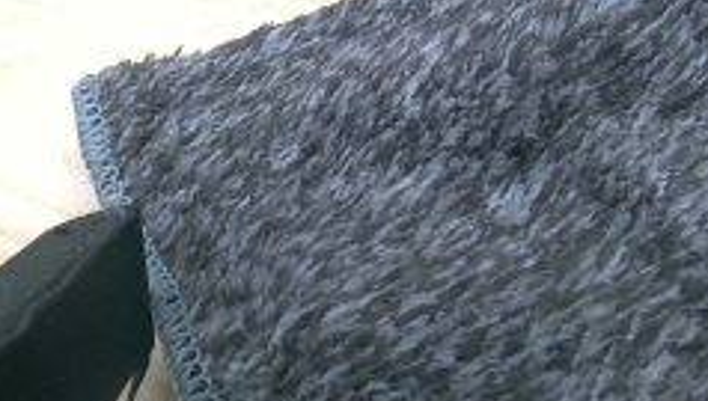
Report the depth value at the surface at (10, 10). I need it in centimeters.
14.5 cm
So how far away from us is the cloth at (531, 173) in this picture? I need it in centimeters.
10.2 cm
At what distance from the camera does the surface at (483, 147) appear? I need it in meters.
0.105 m
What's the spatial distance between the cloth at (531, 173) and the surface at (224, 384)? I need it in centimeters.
5.7 cm
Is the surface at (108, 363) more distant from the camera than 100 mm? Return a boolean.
false
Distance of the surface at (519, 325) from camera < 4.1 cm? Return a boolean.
false
